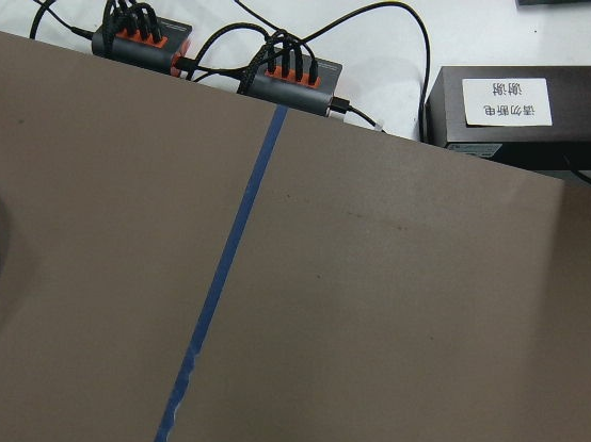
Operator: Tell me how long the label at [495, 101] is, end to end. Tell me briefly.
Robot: About 3.1 inches.
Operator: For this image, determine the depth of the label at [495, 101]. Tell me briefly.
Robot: About 18.4 inches from the camera.
